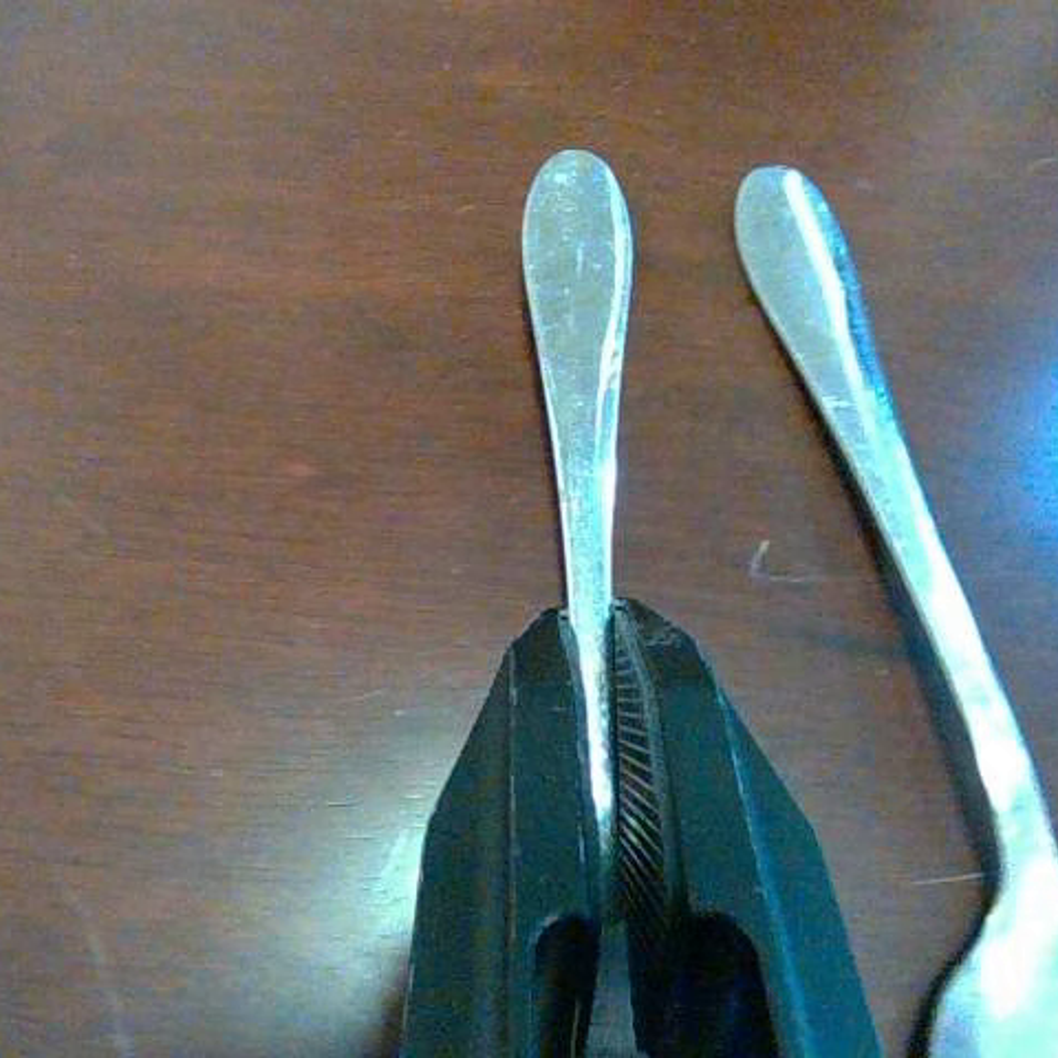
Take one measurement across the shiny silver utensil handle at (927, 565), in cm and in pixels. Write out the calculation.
True span ≈ 9.9 cm
Edge pixels: (759, 171), (1054, 862)
Span in the image = √((1054 - 759)² + (862 - 171)²) = 751 px
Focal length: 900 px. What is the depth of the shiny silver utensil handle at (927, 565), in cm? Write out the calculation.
Distance = focal length · true span / span in the image = 900 · 9.9 / 751 = 11.9 cm
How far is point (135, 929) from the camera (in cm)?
9.8
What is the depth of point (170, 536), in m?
0.12
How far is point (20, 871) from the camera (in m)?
0.10
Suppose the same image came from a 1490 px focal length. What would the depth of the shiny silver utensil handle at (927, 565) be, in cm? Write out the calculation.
Distance = focal length · true span / span in the image = 1490 · 9.9 / 751 = 19.6 cm
